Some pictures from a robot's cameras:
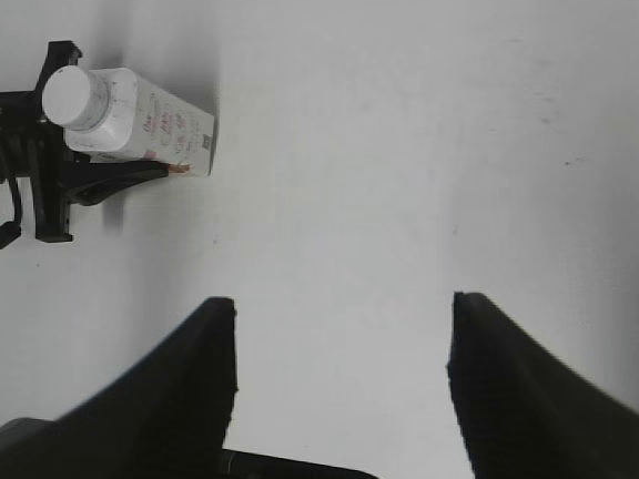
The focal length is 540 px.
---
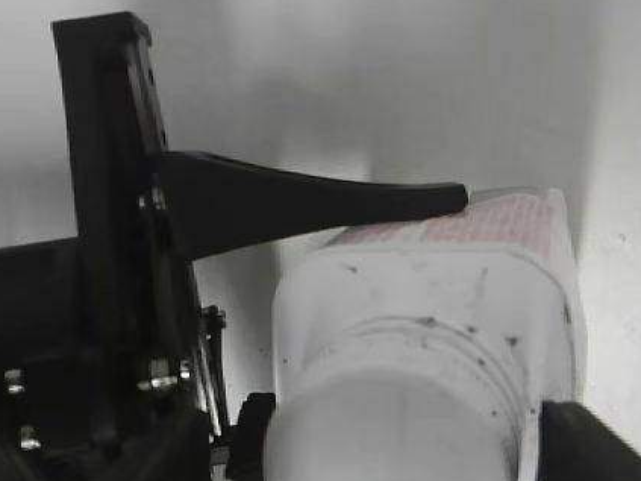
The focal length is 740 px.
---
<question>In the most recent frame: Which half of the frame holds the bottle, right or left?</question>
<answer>right</answer>
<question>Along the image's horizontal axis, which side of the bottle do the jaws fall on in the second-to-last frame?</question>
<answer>right</answer>
